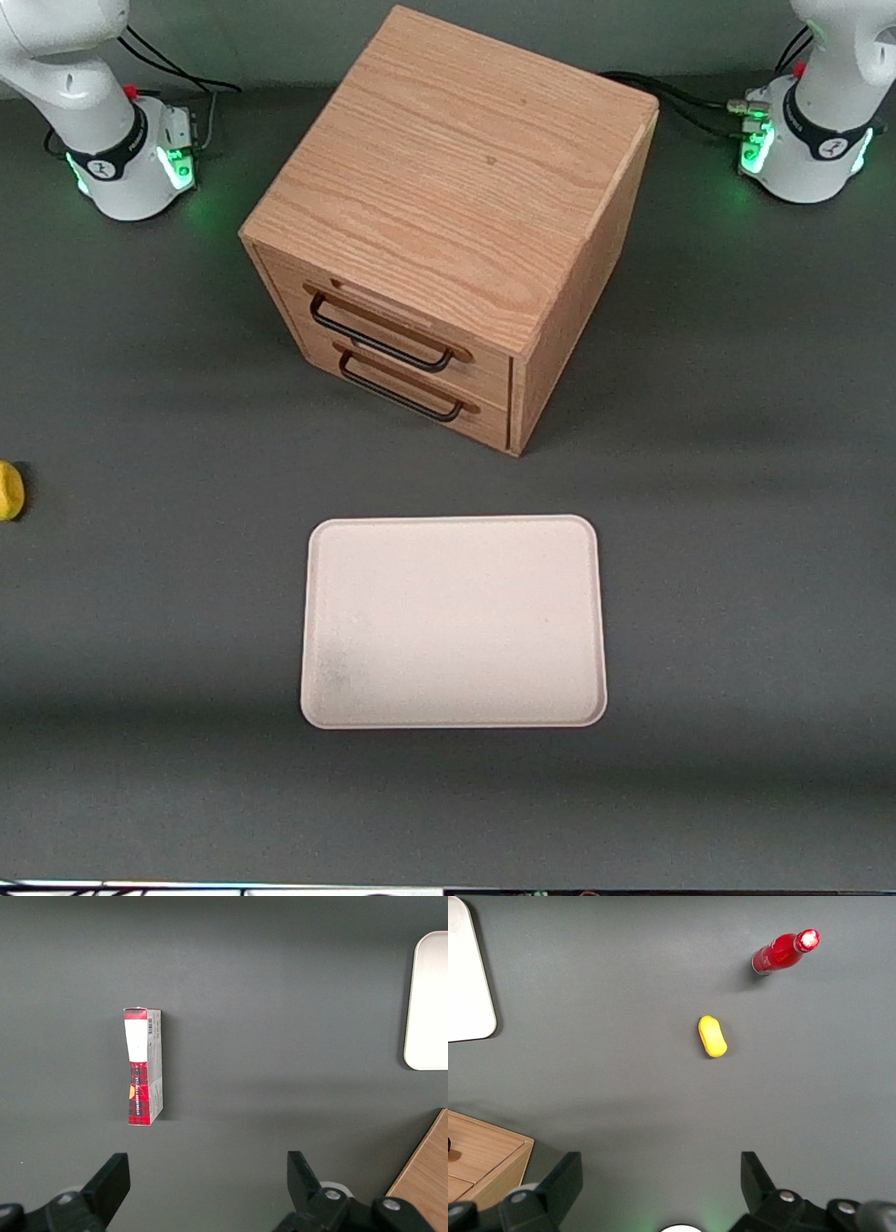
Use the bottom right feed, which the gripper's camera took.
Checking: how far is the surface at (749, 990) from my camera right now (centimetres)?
54.6

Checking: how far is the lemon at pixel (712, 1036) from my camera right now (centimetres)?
52.5

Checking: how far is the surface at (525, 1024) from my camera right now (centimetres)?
54.8

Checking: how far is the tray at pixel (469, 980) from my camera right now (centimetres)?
52.6

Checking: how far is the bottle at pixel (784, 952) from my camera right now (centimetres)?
41.1

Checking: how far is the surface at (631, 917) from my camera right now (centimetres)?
51.3

